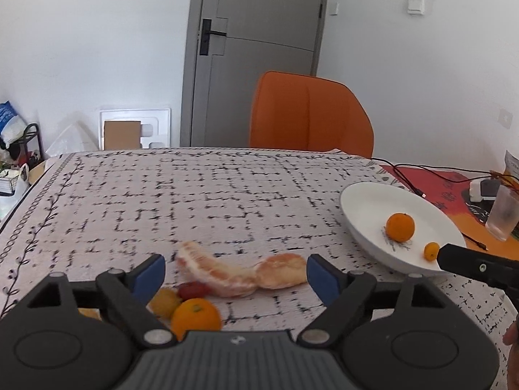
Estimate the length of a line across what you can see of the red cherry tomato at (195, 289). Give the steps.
Physical span ~ 2.7 cm
Edge pixels: (176, 293), (208, 288)
Span in pixels = sqrt((208 - 176)**2 + (293 - 288)**2) = 32 px
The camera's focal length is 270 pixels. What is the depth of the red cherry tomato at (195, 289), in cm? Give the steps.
Depth = focal length * physical span / span in pixels = 270 * 2.7 / 32 = 22.8 cm
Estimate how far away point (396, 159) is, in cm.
107.5
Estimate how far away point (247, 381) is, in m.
0.045
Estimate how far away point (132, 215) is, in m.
0.315
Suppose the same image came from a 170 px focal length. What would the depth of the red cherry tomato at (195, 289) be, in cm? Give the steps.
Depth = focal length * physical span / span in pixels = 170 * 2.7 / 32 = 14.3 cm
